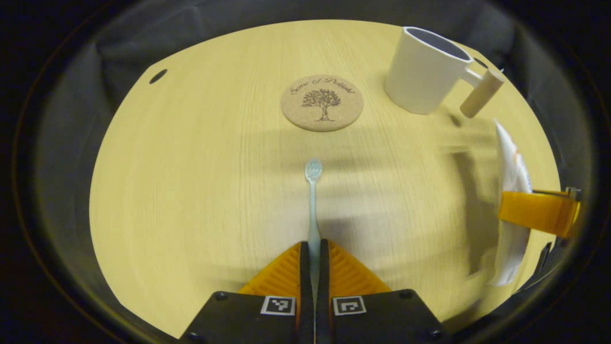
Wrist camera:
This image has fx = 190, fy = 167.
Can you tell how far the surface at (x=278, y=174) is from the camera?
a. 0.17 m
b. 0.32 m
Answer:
a
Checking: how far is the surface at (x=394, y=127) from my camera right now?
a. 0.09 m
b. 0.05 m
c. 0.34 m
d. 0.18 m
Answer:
d
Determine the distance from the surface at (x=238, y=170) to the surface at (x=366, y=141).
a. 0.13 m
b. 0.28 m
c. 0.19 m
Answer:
a
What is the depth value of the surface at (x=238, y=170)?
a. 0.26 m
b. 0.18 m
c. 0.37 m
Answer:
b
